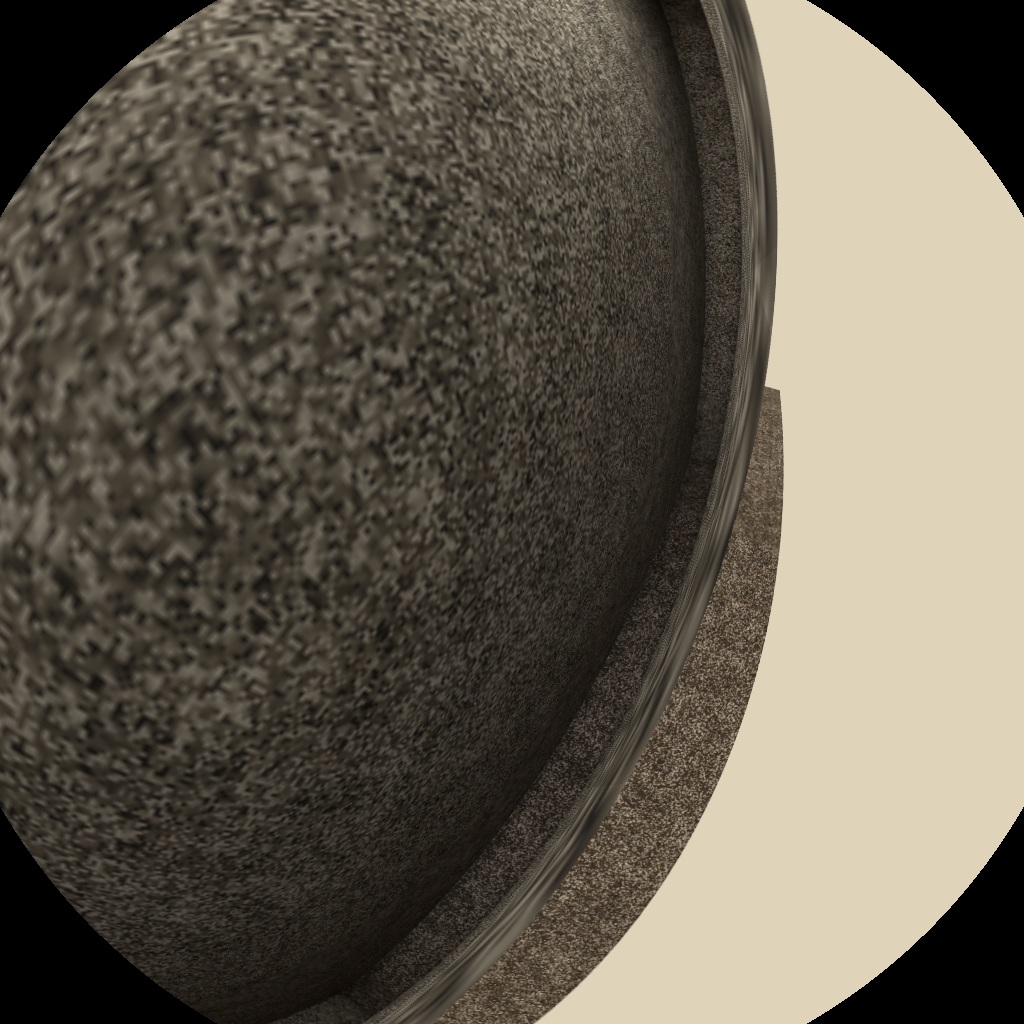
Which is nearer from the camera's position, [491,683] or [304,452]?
[304,452]

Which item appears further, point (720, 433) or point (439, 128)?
point (720, 433)

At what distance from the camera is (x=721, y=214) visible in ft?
2.75

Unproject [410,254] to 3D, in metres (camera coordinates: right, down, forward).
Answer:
(-0.051, -0.130, 0.142)

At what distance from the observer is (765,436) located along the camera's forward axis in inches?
69.30

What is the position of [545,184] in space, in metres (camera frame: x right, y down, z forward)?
(0.027, -0.260, 0.197)

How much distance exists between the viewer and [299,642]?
0.506 feet

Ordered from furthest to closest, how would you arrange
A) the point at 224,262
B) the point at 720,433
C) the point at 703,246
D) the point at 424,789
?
the point at 720,433
the point at 703,246
the point at 424,789
the point at 224,262

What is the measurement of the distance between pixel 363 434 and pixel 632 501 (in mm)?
629

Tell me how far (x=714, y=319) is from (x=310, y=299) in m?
1.60

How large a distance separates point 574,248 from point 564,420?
169 mm

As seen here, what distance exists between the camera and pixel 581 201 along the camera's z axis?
243mm

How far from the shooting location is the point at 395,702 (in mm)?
235

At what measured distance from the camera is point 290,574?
14.3 cm

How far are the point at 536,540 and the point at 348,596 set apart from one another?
21.5cm

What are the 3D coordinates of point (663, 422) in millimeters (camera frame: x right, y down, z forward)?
(367, -217, 791)

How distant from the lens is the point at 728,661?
103.2cm

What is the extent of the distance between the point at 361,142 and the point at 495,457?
0.22 metres

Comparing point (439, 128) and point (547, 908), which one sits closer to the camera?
point (439, 128)

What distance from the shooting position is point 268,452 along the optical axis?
12.1cm

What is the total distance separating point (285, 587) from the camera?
14.2 centimetres

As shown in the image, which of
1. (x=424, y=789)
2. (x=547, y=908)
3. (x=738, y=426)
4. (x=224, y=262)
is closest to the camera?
(x=738, y=426)

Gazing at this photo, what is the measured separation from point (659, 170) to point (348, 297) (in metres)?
0.69
